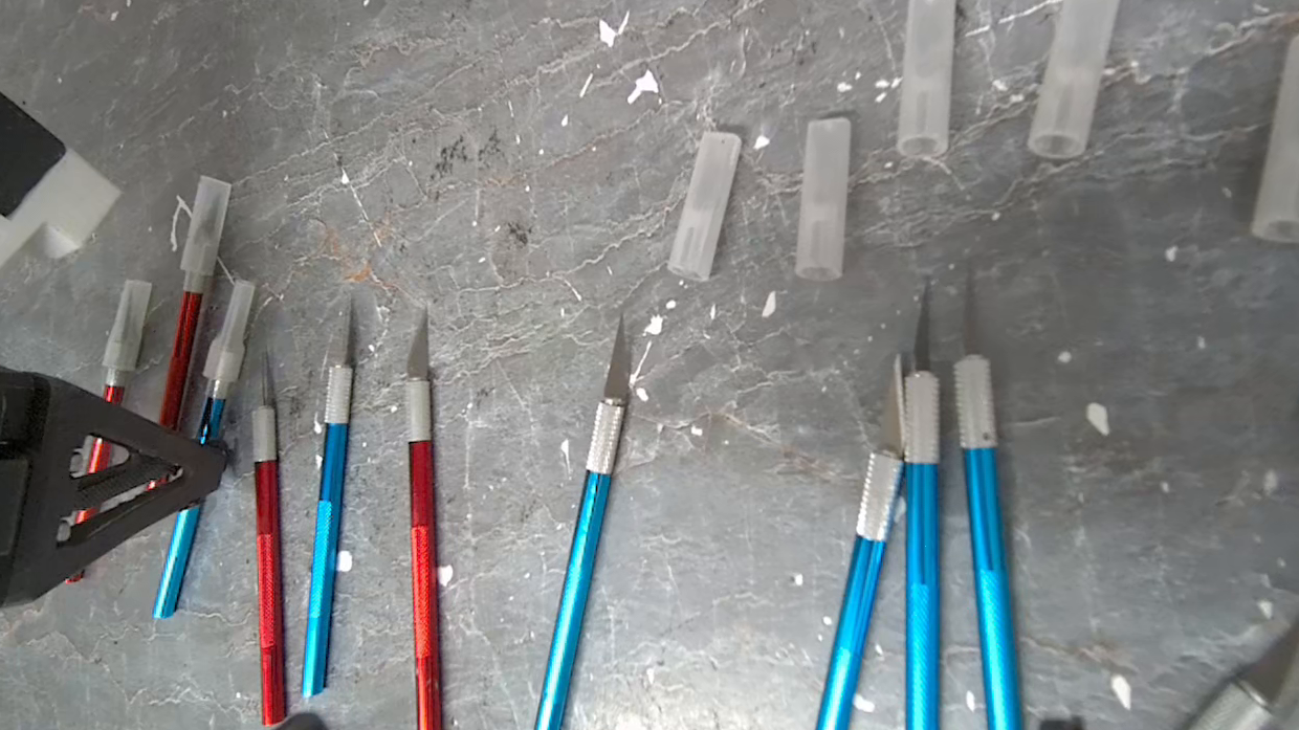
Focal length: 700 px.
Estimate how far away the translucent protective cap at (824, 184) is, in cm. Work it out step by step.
Physical size ≈ 4.3 cm
Endpoints: (818, 280), (829, 118)
Apparent size = sqrt((829 - 818)^2 + (280 - 118)^2) = 162 px
Depth = focal length * physical size / apparent size = 700 * 4.3 / 162 = 18.6 cm
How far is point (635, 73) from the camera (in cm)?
22.9
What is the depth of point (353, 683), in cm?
25.9
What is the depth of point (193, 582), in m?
0.304
